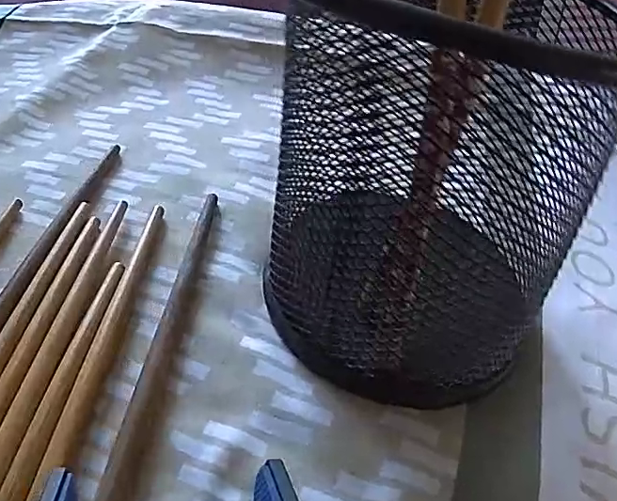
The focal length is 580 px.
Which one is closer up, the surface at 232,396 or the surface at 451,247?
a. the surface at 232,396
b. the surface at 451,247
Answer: b.
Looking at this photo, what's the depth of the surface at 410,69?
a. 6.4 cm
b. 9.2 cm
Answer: b.
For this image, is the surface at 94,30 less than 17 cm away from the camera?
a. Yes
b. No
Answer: b.
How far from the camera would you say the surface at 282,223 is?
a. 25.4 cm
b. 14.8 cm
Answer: b.
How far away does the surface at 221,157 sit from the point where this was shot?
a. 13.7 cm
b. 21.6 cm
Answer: b.
